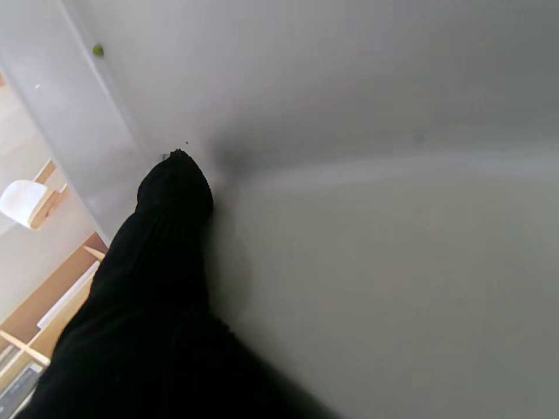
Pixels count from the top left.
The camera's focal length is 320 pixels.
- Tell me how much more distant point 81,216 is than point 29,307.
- Around 5.6 centimetres.
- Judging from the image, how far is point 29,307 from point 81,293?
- Around 5.0 centimetres.
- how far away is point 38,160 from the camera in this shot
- Around 32.6 centimetres.
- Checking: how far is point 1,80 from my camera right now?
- Around 31.7 centimetres.
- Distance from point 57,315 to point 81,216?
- Around 11.2 centimetres.
